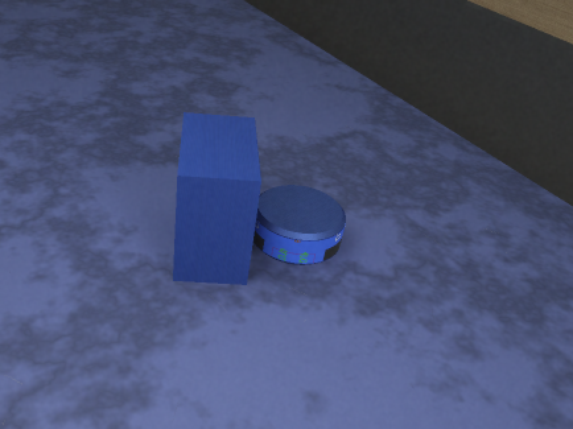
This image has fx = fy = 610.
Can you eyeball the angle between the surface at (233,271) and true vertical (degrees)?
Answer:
0
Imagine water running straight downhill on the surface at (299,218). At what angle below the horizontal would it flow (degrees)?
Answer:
0
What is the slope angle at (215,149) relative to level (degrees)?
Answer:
0
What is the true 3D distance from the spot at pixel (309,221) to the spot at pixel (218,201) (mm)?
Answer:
109
